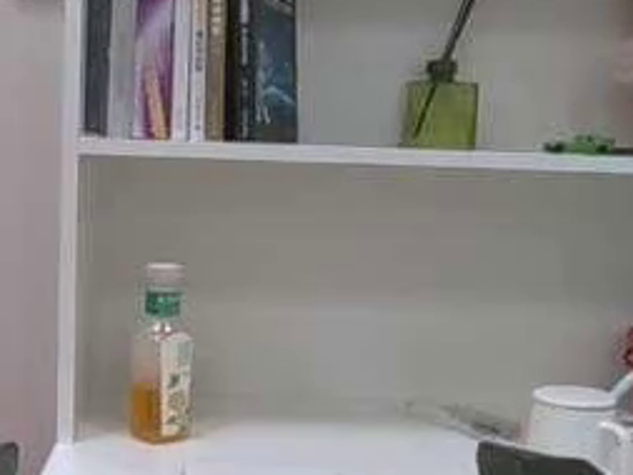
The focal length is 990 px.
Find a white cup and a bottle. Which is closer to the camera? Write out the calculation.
White cup: at (576, 423), depth: about 98.5 cm
Bottle: at (163, 348), depth: about 111.3 cm
Comparison: 98.5 < 111.3
Closer: white cup
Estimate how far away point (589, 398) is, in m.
1.01
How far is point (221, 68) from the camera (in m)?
1.11
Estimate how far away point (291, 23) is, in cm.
127.5
